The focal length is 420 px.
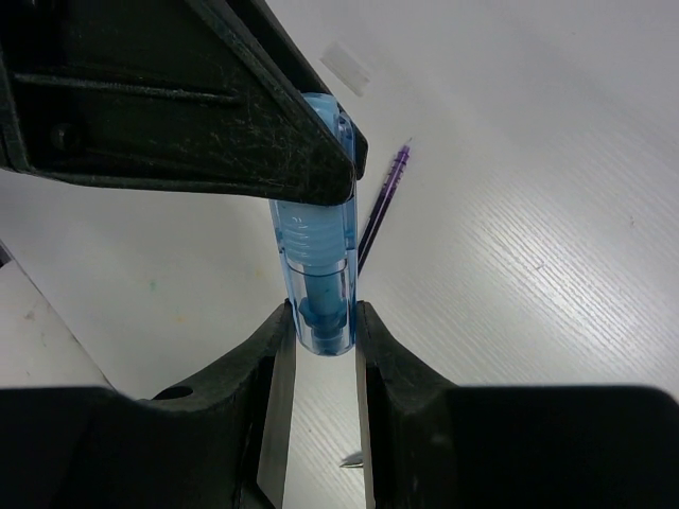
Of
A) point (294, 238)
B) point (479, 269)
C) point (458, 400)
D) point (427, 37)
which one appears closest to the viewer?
point (458, 400)

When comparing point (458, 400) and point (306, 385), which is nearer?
point (458, 400)

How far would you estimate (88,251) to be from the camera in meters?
0.327

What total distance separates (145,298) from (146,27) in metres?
0.259

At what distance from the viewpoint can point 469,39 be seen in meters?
0.301

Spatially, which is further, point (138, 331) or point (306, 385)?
point (138, 331)

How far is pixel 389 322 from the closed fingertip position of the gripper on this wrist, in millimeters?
148

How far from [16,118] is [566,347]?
0.976 ft

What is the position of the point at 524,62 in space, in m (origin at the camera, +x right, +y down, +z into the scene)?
(0.130, -0.139, 0.294)

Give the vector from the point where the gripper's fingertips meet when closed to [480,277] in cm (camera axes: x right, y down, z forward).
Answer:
(9.9, -0.6, 13.5)

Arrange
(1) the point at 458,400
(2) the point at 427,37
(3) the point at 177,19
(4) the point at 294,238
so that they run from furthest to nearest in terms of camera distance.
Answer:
1. (2) the point at 427,37
2. (4) the point at 294,238
3. (3) the point at 177,19
4. (1) the point at 458,400

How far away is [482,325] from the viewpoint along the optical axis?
0.281 m

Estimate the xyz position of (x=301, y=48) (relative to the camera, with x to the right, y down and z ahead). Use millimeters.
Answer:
(-30, -160, 318)

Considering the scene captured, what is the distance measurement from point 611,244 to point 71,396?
0.314 metres

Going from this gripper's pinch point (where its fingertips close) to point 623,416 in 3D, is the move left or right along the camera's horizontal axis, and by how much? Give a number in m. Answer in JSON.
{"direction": "right", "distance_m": 0.027}

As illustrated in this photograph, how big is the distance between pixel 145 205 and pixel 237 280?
0.096 metres

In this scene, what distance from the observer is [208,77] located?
0.099m

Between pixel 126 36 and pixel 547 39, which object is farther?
pixel 547 39

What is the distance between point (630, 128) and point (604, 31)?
72 mm

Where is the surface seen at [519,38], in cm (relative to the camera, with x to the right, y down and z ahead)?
(12.7, -15.7, 29.7)

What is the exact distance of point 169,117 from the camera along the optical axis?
103 mm

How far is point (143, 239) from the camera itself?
0.322 meters

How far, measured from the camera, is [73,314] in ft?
1.064

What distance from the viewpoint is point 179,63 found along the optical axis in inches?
3.85

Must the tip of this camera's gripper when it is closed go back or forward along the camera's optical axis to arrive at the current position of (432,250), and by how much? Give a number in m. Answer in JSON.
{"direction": "forward", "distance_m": 0.141}

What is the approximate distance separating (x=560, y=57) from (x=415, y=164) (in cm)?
12.6

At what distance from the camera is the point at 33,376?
31.9 centimetres
